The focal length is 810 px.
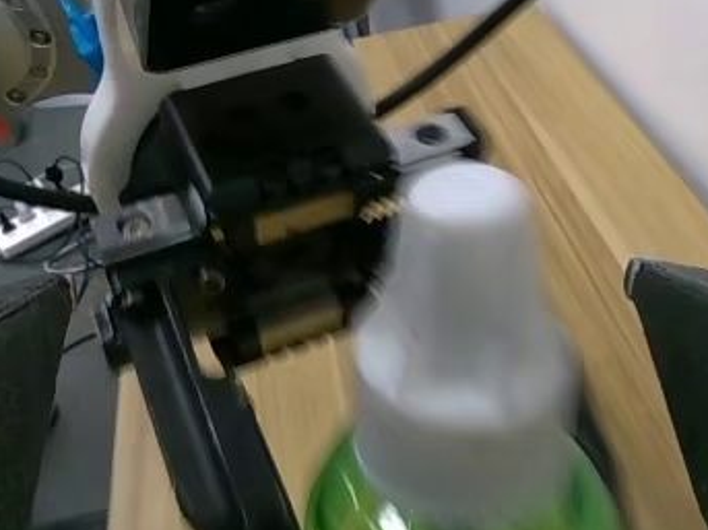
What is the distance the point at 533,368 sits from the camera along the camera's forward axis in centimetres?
10.0

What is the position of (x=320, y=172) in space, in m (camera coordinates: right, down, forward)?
(-0.006, -0.017, 0.142)

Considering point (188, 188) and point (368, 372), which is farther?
point (188, 188)

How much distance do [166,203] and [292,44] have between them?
0.039m

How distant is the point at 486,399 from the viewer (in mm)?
98

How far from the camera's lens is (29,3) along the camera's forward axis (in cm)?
19.7

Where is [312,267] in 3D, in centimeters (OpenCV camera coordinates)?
(-0.8, 0.0, 15.8)

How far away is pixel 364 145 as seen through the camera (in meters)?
0.146

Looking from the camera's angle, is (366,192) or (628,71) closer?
(366,192)

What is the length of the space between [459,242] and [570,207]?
36.0cm

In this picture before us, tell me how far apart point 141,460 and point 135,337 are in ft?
0.745

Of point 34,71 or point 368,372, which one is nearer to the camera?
point 368,372

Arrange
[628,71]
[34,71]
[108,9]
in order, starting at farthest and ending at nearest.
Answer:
[628,71] → [34,71] → [108,9]

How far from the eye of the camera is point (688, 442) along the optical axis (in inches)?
3.68

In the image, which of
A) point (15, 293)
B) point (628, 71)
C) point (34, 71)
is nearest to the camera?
point (15, 293)

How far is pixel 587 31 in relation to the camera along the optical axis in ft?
1.792

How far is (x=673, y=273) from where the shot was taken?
0.096 m

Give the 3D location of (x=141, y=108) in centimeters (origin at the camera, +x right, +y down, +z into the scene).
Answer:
(-4.3, -3.1, 15.6)

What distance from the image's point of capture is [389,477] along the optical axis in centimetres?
10.6

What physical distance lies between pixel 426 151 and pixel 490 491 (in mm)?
72

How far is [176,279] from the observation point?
0.479 feet

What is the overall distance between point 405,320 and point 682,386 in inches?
1.24

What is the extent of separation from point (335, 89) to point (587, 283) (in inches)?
10.49
